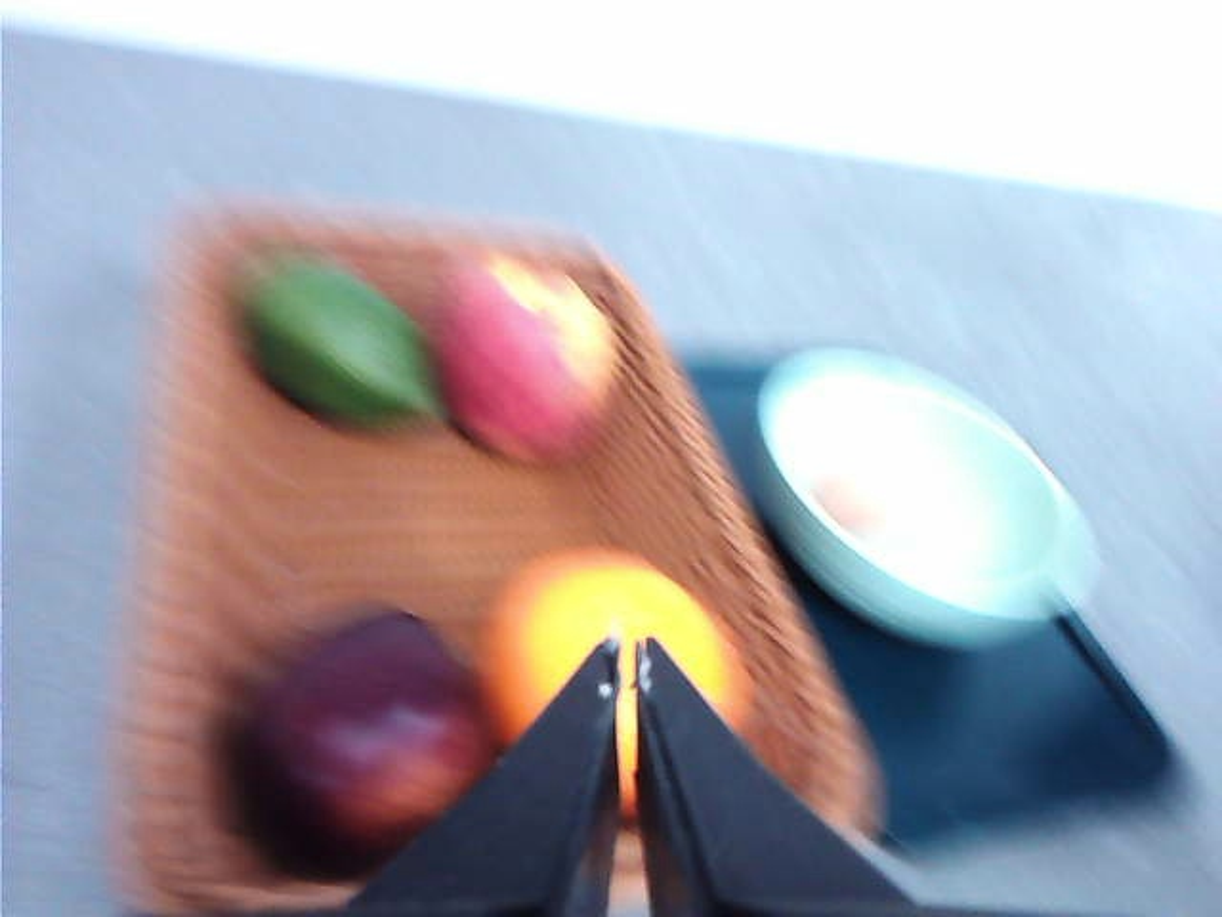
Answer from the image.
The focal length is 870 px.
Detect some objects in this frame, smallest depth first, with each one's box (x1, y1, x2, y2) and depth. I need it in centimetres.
orange fruit: [481, 548, 748, 816], 26.7 cm
brown tray: [116, 214, 874, 913], 31.4 cm
green avocado: [241, 256, 441, 426], 34.2 cm
red yellow apple: [433, 256, 617, 460], 34.4 cm
dark blue tray: [687, 363, 1170, 846], 37.2 cm
light green bowl: [758, 350, 1098, 648], 43.5 cm

